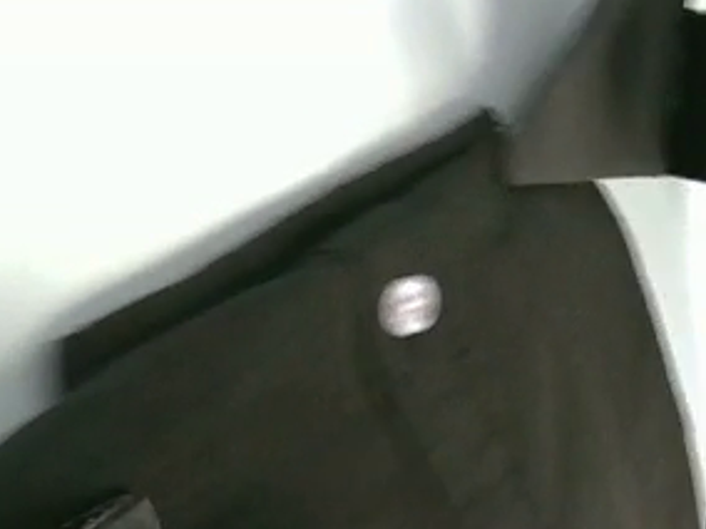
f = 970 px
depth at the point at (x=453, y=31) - 25 centimeters
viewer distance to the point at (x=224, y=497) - 16 centimeters
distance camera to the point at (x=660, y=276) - 36 centimeters
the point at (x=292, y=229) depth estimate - 19 centimeters
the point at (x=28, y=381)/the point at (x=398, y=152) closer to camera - the point at (x=28, y=381)
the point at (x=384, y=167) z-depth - 22 centimeters
